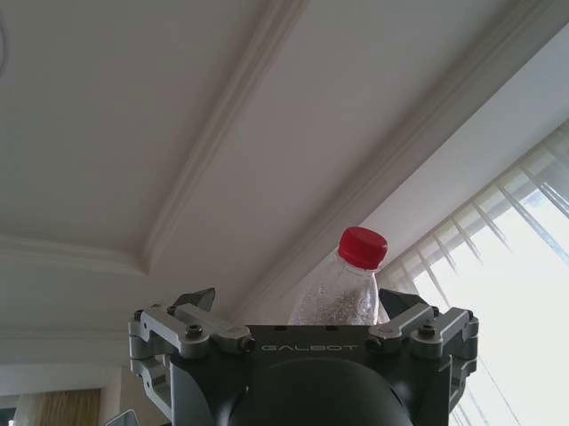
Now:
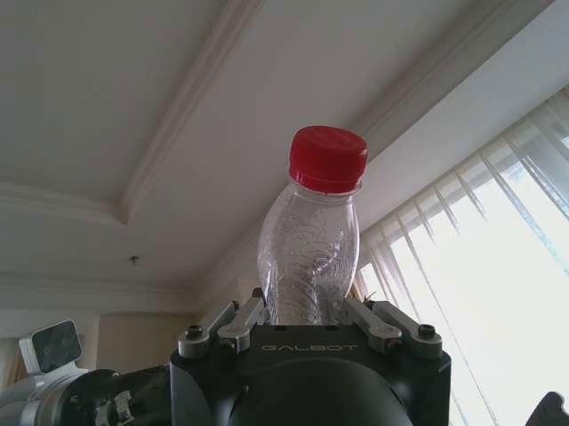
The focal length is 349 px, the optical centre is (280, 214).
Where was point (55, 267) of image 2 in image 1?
[79, 318]
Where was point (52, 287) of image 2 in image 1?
[75, 338]
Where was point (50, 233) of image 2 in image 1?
[74, 285]
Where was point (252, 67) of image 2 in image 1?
[264, 117]
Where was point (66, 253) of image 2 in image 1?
[89, 303]
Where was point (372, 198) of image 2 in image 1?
[390, 233]
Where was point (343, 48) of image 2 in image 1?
[351, 93]
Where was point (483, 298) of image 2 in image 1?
[516, 332]
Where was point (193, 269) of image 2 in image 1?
[213, 313]
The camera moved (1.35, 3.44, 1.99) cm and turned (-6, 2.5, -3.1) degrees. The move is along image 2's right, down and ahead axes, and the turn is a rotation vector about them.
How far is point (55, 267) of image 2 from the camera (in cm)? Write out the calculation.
Match in image 1: (79, 318)
Lens distortion: small
Corrected for the turn = (79, 318) rotated by (6, -2.5, 3.1) degrees = (59, 270)
Disparity in x = 59 - 55 = 4 px, too small to triangulate
Depth by eye ≈ 264.3 cm
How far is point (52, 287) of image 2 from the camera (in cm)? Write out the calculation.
Match in image 1: (75, 338)
Lens distortion: small
Corrected for the turn = (75, 338) rotated by (6, -2.5, 3.1) degrees = (55, 289)
Disparity in x = 55 - 52 = 3 px, too small to triangulate
Depth by eye ≈ 285.4 cm
